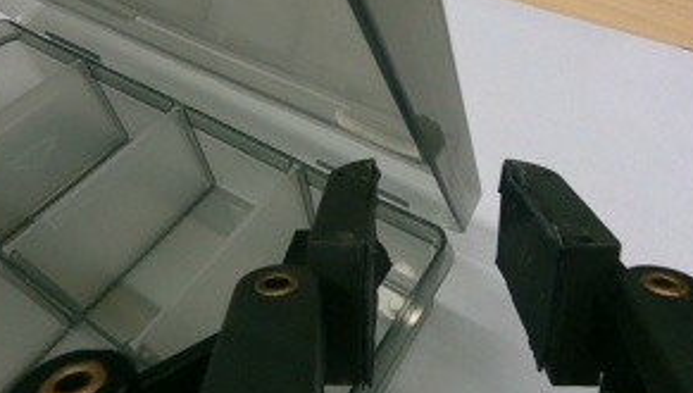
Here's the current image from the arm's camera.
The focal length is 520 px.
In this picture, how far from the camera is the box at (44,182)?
20.0 cm.

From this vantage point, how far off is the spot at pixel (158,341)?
11.1 cm.

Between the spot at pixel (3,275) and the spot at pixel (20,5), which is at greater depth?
The spot at pixel (20,5).

